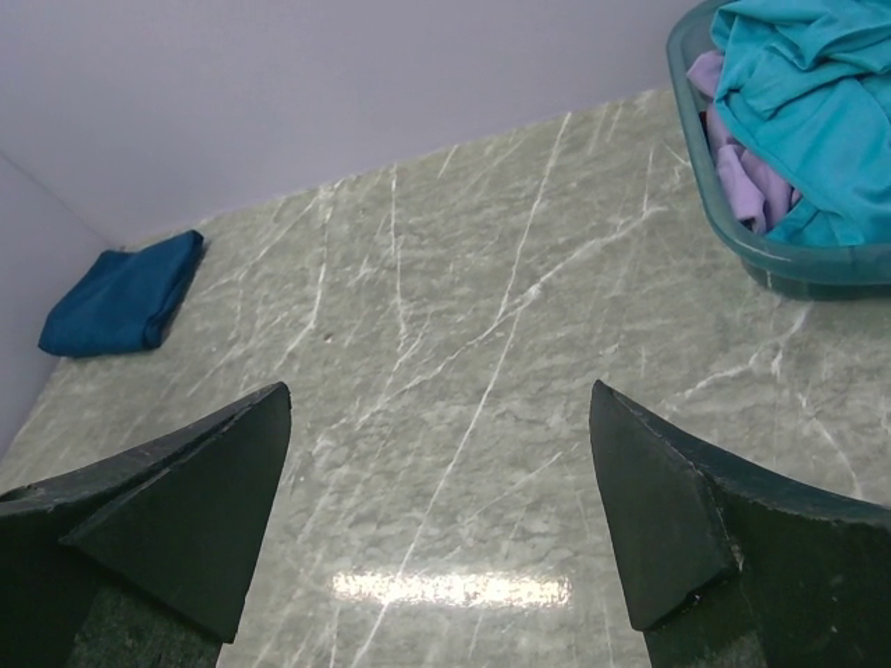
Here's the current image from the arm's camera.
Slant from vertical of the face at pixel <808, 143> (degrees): 75°
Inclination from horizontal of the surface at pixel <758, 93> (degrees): 34°
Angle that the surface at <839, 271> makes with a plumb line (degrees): 4°
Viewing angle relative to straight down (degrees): 42°
